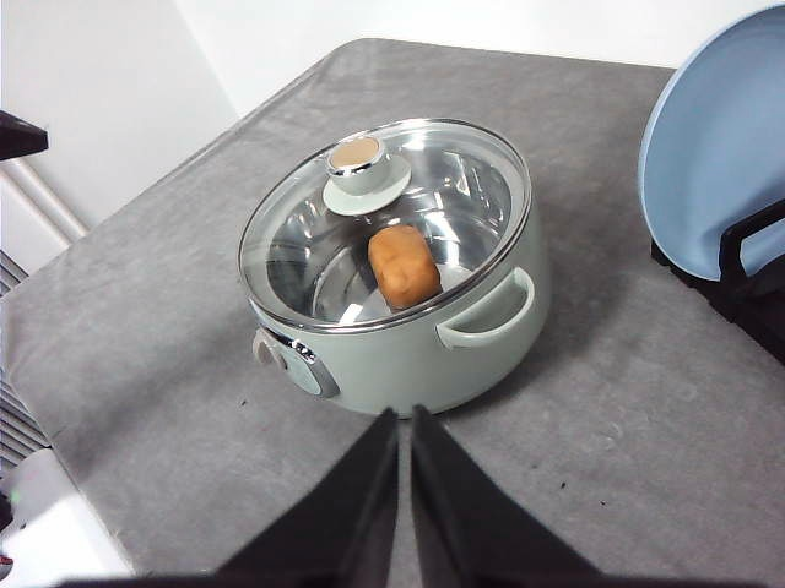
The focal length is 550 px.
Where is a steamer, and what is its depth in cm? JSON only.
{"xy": [406, 330], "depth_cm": 36.4}
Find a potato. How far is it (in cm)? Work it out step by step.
Position in the image: (404, 267)
Edge pixels: (376, 276), (430, 254)
Size in pixels = sqrt((430 - 376)^2 + (276 - 254)^2) = 58 px
Actual size: about 4.9 cm
Depth = focal length * actual size / size in pixels = 550 * 4.9 / 58 = 46.5 cm
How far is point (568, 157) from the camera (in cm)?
63.3
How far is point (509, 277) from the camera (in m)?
0.377
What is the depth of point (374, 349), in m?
0.375
